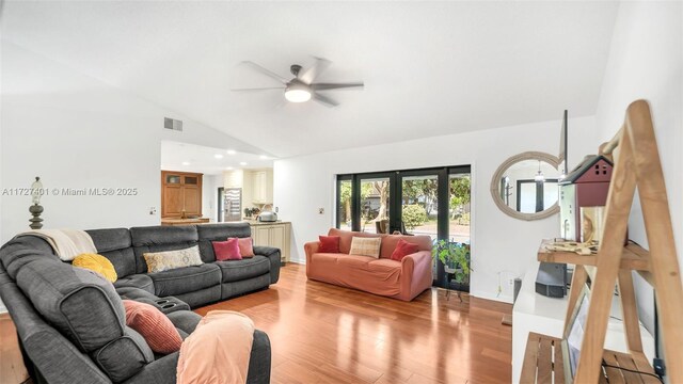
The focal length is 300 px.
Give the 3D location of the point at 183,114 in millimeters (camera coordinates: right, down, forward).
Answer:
(-2608, -1273, 4973)

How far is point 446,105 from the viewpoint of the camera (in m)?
3.65

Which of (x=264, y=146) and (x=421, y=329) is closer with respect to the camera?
(x=421, y=329)

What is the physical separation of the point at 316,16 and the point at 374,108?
1635mm

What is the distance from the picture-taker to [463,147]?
4.33m

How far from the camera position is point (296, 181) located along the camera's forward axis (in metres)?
6.41

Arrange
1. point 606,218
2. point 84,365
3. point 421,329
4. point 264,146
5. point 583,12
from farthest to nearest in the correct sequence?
1. point 264,146
2. point 421,329
3. point 583,12
4. point 84,365
5. point 606,218

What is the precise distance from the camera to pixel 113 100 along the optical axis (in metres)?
4.35

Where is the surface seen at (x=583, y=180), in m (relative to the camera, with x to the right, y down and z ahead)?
(1.00, -0.05, 1.25)

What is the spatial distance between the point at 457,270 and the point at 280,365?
106 inches

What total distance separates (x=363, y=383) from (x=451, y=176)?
325 cm

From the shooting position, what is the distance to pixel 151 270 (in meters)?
3.57

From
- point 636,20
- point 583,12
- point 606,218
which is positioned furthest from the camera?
point 583,12

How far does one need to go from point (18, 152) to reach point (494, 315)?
6.04 meters

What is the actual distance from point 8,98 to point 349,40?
4.17 m

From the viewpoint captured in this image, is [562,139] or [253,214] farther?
[253,214]

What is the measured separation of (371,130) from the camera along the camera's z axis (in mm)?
4660

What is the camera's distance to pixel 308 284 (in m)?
4.76

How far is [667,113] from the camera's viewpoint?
104cm

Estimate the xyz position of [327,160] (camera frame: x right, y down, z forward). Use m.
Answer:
(-0.28, -0.62, 5.91)

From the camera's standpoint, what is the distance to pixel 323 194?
5.94 m

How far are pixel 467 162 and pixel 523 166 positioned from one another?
2.23ft

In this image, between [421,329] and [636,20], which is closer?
[636,20]
